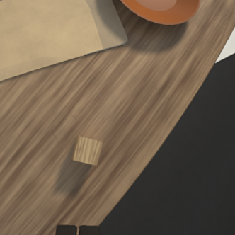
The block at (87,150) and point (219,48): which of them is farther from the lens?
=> point (219,48)
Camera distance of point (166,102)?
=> approx. 34.6 cm
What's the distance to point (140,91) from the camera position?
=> approx. 33.9 cm
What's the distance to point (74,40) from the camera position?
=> approx. 32.2 cm
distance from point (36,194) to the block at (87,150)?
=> approx. 8.8 cm
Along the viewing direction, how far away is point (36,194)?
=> approx. 29.6 cm
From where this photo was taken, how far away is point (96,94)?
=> approx. 32.5 cm
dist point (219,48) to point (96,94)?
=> approx. 21.8 cm
